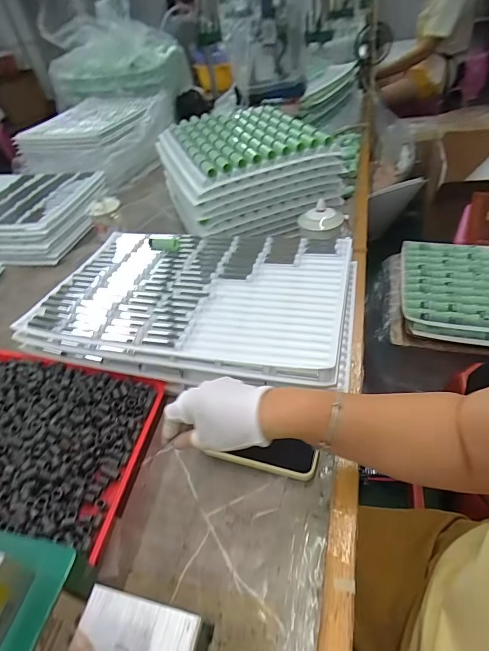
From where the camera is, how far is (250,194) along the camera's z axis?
715 millimetres

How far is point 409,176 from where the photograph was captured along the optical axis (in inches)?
70.47

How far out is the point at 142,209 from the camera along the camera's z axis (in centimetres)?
112.6

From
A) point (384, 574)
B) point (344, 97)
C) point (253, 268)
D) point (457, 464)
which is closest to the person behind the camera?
point (457, 464)

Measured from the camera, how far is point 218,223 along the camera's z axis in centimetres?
73.0

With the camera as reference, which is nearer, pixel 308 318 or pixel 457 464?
pixel 457 464

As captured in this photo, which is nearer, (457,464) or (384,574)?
(457,464)

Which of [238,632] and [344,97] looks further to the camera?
[344,97]

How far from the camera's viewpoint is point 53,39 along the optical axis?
1450 mm

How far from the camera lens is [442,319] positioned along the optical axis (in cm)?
81.9

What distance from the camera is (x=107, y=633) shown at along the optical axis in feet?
1.085

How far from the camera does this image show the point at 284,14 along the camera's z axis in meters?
0.887

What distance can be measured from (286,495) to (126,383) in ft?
0.902

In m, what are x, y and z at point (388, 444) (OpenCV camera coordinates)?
(0.137, 0.113, 0.355)

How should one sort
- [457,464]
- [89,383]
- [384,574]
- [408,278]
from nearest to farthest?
[457,464] < [384,574] < [89,383] < [408,278]

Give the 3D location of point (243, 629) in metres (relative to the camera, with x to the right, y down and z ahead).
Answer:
(-0.001, 0.291, 0.357)

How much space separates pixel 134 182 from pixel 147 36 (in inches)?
27.75

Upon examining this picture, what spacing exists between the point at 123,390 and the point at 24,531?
0.200 meters

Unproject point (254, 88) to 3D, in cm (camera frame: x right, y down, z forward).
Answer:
(2.8, -64.8, 102.1)

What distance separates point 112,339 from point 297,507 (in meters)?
0.333

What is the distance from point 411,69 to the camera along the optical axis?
227.1 centimetres

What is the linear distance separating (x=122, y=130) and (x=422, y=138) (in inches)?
60.34

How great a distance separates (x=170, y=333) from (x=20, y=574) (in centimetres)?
38.1
